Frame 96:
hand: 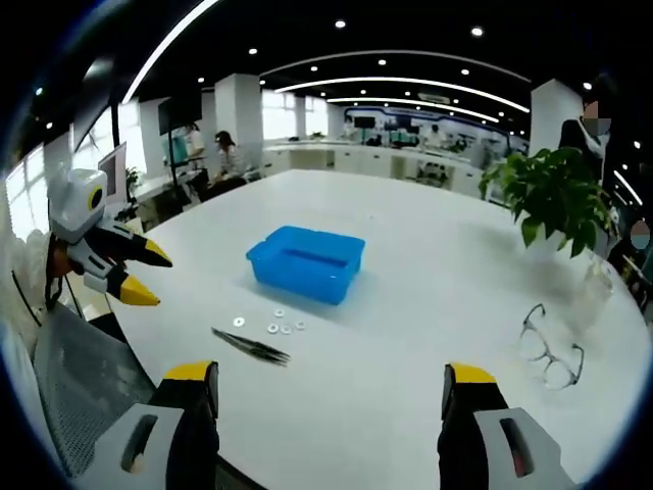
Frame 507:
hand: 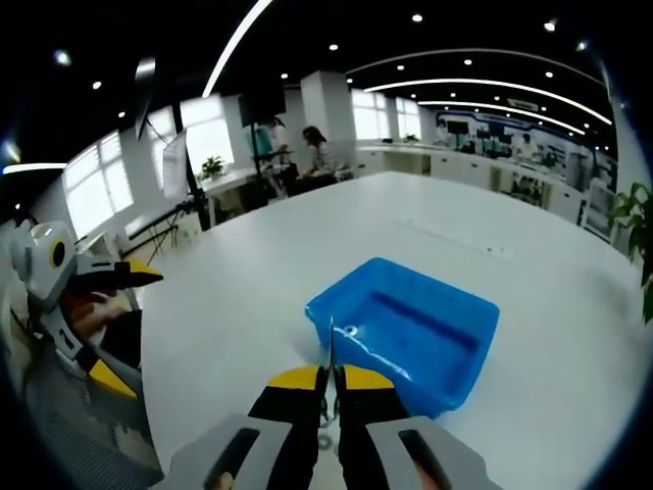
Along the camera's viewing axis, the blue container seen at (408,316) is 0.24 m out.
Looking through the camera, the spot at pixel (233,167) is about 3.87 m away.
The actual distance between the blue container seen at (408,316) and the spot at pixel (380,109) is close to 6.33 m.
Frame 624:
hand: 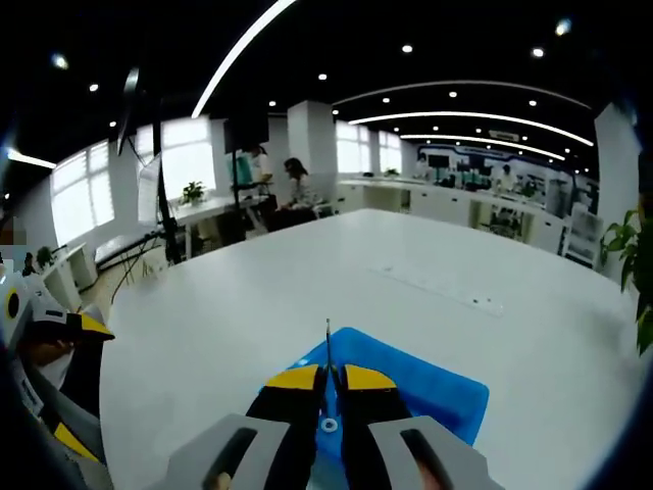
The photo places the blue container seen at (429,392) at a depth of 0.16 m.
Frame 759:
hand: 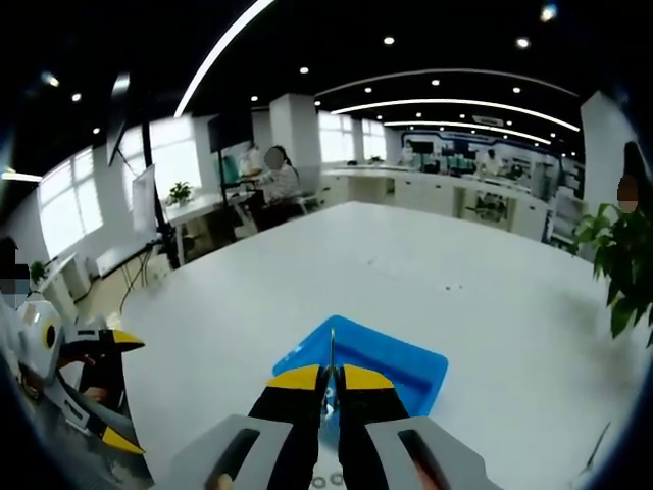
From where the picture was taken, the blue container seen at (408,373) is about 0.24 m away.
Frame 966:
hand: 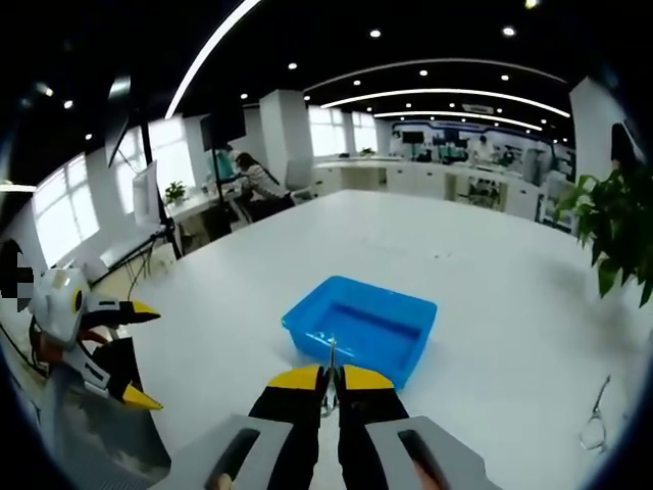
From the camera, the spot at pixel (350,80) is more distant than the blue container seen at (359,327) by 3.04 m.
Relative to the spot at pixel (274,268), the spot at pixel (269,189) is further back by 1.72 m.
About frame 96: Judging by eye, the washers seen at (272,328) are 0.27 m from the camera.
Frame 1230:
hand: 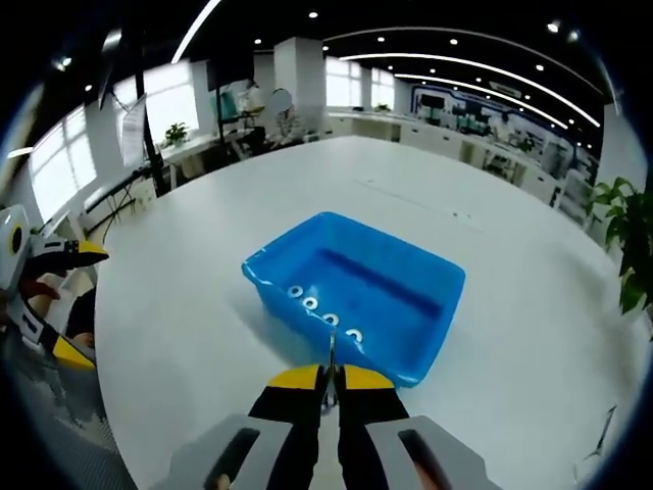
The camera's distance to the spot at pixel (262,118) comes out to 1.89 m.
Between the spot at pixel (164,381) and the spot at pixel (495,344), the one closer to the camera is the spot at pixel (164,381).
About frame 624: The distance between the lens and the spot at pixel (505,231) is 3.01 m.
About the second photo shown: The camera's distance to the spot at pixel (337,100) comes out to 3.34 m.
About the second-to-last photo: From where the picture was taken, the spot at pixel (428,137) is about 4.59 m away.
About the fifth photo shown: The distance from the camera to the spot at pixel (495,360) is 0.20 m.
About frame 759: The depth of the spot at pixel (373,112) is 5.10 m.
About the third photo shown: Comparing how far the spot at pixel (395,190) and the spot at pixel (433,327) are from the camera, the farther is the spot at pixel (395,190).
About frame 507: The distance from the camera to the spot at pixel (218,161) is 2.57 m.
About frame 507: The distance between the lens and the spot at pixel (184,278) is 0.38 m.
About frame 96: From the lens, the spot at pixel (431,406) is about 0.17 m away.
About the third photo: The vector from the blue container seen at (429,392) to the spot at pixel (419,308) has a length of 0.17 m.
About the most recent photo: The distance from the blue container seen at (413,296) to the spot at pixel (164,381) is 0.26 m.
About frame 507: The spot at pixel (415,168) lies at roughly 3.31 m from the camera.
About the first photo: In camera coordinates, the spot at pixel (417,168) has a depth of 3.88 m.
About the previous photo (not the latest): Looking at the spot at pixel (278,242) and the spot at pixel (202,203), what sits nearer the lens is the spot at pixel (278,242).
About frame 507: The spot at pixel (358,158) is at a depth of 3.20 m.
